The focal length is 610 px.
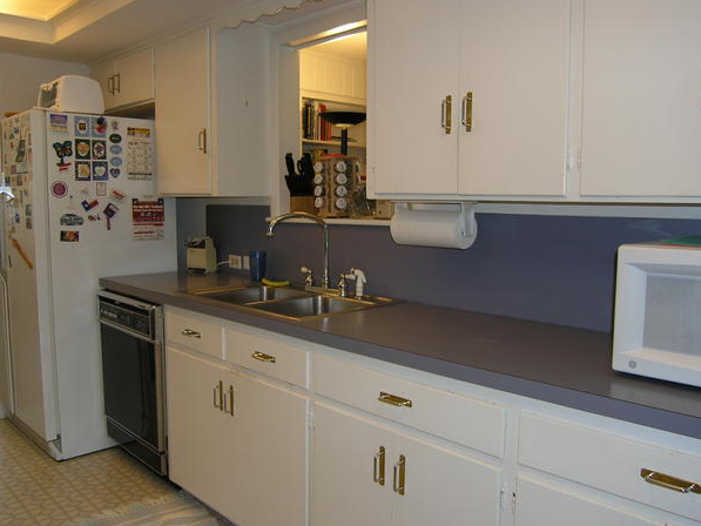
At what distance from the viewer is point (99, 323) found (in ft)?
10.6

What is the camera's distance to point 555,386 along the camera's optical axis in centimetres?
137

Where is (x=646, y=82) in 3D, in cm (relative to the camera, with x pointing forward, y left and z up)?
(148, -72, 44)

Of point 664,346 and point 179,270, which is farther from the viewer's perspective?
point 179,270

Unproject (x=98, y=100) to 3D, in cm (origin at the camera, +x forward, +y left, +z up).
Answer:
(323, 133, 86)

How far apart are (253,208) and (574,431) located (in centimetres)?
226

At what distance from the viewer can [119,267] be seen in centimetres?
329

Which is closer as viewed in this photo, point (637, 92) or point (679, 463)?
point (679, 463)

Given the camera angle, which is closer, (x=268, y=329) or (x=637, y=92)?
(x=637, y=92)

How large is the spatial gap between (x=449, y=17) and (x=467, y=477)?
1.35m

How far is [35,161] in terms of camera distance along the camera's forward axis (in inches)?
117

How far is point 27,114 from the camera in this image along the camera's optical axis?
297 centimetres

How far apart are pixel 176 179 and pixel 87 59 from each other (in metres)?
1.27

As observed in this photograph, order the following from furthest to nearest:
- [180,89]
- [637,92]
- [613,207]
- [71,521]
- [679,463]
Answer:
[180,89] → [71,521] → [613,207] → [637,92] → [679,463]

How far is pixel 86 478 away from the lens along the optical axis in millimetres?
2955

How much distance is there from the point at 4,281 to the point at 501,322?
286 centimetres

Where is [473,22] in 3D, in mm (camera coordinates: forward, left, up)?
(1826, -368, 716)

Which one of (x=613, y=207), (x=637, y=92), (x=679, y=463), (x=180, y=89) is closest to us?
(x=679, y=463)

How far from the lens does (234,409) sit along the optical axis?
2337mm

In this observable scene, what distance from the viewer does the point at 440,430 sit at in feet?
5.30

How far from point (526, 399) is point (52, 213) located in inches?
99.5

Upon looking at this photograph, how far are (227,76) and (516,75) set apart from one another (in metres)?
1.60

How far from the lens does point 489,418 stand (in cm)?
151
